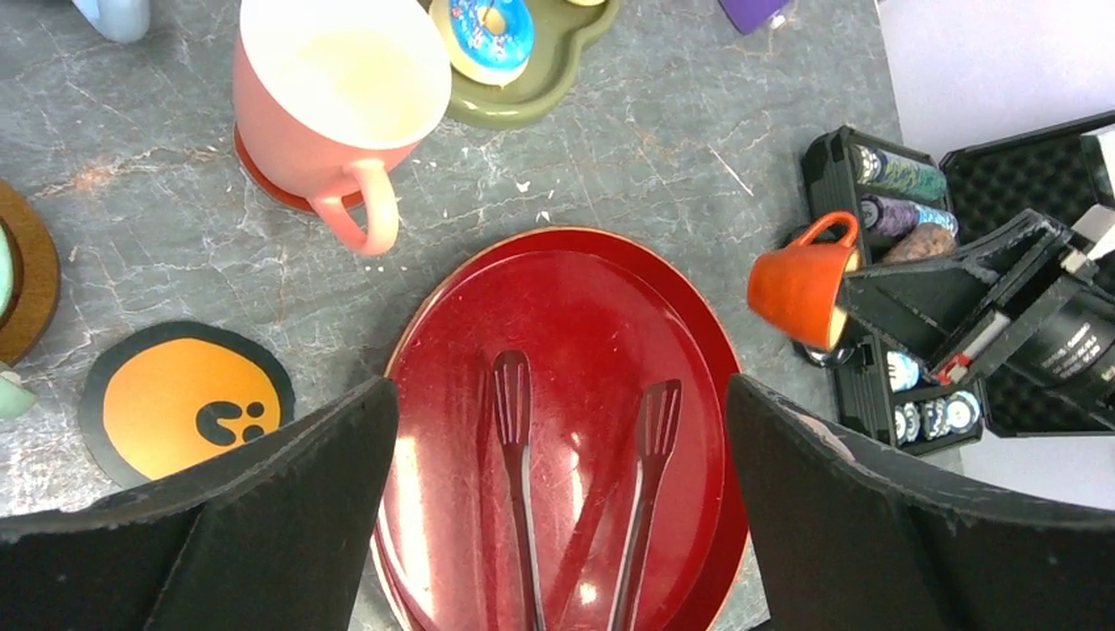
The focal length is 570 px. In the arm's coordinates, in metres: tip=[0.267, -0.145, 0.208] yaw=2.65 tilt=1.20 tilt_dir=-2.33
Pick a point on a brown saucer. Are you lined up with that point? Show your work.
Brown saucer: at (36, 289)
Going straight down, the gripper lands at: (362, 422)
Gap right in the image: about -0.140 m
Gap up in the image: about 0.051 m
Image right, in the arm's axes = (cos(yaw), sin(yaw)) = (cos(2.65), sin(2.65)) = (-0.882, 0.472)
Image up, in the arm's axes = (-sin(yaw), cos(yaw)) = (-0.472, -0.882)
Move = gap right * image right + gap up * image up = -0.140 * (-0.882, 0.472) + 0.051 * (-0.472, -0.882) = (0.099, -0.111) m
New position = tip + move = (0.267, -0.145) + (0.099, -0.111) = (0.366, -0.256) m
Distance to move = sqrt(0.099^2 + (-0.111)^2) = 0.149 m
Lined up (within 0.02 m)? 0.149 >= 0.02, so no
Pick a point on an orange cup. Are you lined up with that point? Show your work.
Orange cup: at (796, 279)
Going straight down, the gripper lands at: (362, 422)
Gap right in the image: about 0.217 m
Gap up in the image: about 0.083 m
Image right, in the arm's axes = (cos(yaw), sin(yaw)) = (cos(2.65), sin(2.65)) = (-0.882, 0.472)
Image up, in the arm's axes = (-sin(yaw), cos(yaw)) = (-0.472, -0.882)
Move = gap right * image right + gap up * image up = 0.217 * (-0.882, 0.472) + 0.083 * (-0.472, -0.882) = (-0.231, 0.029) m
New position = tip + move = (0.267, -0.145) + (-0.231, 0.029) = (0.036, -0.116) m
Distance to move = sqrt((-0.231)^2 + 0.029^2) = 0.233 m
Lined up (within 0.02 m)? 0.233 >= 0.02, so no
